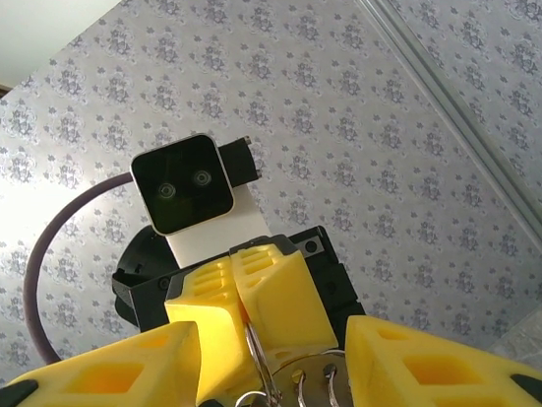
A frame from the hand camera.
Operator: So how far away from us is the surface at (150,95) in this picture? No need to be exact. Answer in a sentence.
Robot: Its depth is about 70 cm.
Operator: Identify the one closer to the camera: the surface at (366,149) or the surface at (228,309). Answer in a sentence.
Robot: That would be the surface at (228,309).
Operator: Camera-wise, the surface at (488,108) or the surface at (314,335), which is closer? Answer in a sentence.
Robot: The surface at (314,335) is nearer the lens.
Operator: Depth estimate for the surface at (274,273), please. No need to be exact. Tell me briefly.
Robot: Somewhere near 12 cm.
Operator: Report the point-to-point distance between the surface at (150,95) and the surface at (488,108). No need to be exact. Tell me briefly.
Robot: Close to 60 cm.
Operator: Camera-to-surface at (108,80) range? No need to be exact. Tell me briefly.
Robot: About 69 cm from the camera.
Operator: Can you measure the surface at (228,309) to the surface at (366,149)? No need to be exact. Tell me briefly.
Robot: Around 67 cm, point to point.
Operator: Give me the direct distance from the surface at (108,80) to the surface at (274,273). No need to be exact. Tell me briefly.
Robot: approx 69 cm
